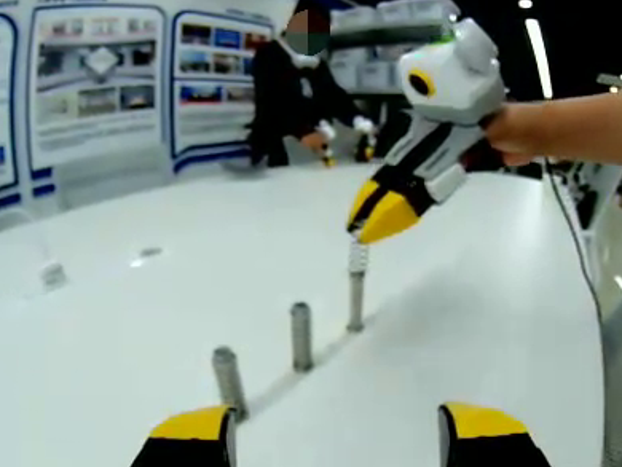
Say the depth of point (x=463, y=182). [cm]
Somewhere near 24.0 cm.
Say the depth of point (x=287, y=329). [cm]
Somewhere near 30.9 cm.
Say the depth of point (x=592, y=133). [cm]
Somewhere near 21.2 cm.
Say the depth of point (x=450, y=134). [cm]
Somewhere near 25.6 cm.
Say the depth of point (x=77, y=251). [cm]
Somewhere near 50.3 cm.
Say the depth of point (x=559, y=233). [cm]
Somewhere near 58.6 cm.
